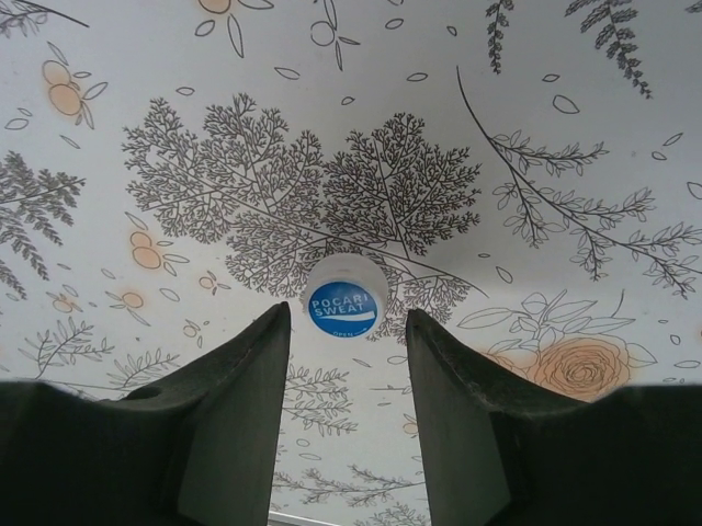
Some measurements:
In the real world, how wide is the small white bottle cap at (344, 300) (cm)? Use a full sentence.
The true width of the small white bottle cap at (344, 300) is 2.9 cm.

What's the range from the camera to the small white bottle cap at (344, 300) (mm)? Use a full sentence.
From the lens, the small white bottle cap at (344, 300) is about 149 mm away.

